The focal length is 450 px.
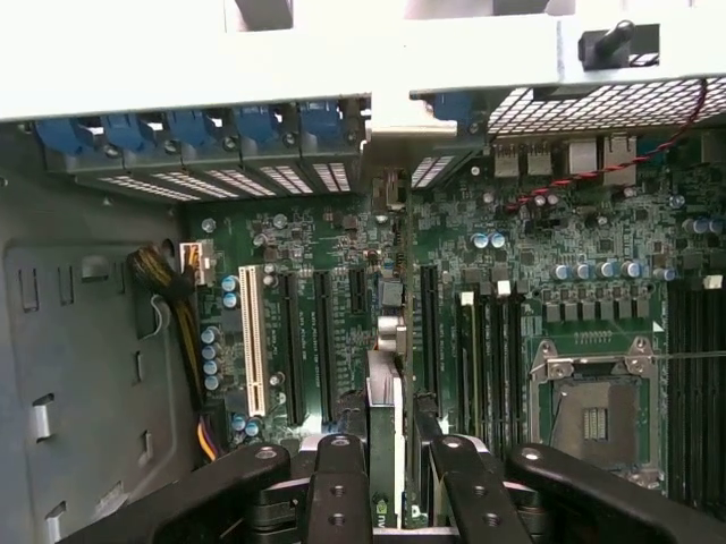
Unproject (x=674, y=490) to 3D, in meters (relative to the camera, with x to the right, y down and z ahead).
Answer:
(0.187, 0.127, 0.264)

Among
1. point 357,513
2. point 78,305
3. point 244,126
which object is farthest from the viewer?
point 78,305

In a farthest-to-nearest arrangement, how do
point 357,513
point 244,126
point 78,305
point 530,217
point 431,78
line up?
1. point 530,217
2. point 78,305
3. point 244,126
4. point 431,78
5. point 357,513

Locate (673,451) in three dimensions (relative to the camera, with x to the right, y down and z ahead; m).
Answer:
(0.185, 0.104, 0.262)

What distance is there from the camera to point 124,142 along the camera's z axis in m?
0.140

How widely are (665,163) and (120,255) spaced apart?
0.959ft

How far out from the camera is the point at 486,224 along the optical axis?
25.8cm

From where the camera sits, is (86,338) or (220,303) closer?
(86,338)

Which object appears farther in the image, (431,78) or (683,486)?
(683,486)

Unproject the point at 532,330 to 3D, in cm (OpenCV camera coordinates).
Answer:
(10.0, 3.1, 26.1)

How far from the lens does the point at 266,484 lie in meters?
0.095

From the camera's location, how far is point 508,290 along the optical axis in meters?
0.240

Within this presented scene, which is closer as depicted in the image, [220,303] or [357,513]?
[357,513]

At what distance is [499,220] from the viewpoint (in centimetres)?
25.8

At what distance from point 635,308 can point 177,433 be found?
0.878 feet

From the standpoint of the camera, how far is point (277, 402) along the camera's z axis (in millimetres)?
264

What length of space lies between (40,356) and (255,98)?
114mm

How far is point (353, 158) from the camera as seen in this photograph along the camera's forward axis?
15.8 cm

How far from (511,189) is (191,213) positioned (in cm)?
18.6

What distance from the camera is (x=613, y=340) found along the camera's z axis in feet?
0.856

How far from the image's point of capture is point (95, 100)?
0.108 meters

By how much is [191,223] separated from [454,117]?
179mm

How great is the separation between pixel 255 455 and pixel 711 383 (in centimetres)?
28.0
